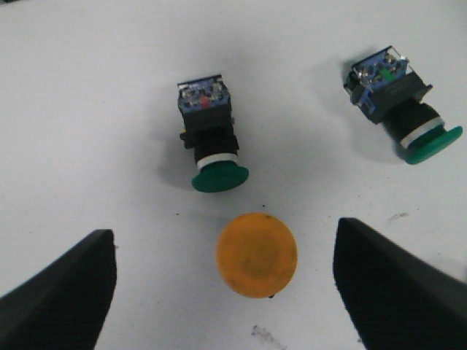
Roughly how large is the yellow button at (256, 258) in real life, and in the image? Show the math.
Physical size ≈ 3.9 cm
Opposite edges: (256, 213), (256, 297)
Size in pixels = 297 - 213 = 84 px
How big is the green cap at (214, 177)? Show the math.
Physical size ≈ 3.8 cm
Opposite edges: (192, 183), (248, 169)
Size in pixels = √((248 - 192)² + (183 - 169)²) = 58 px
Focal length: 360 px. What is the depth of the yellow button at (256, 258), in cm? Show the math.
Depth = focal length × physical size / size in pixels = 360 × 3.9 / 84 = 16.7 cm
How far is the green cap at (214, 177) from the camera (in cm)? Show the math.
Depth = focal length × physical size / size in pixels = 360 × 3.8 / 58 = 23.6 cm
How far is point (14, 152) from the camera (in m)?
0.27
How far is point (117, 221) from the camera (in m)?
0.25
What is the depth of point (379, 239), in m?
0.09
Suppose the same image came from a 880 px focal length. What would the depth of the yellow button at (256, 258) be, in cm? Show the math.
Depth = focal length × physical size / size in pixels = 880 × 3.9 / 84 = 40.9 cm
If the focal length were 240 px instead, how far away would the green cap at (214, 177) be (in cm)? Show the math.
Depth = focal length × physical size / size in pixels = 240 × 3.8 / 58 = 15.7 cm
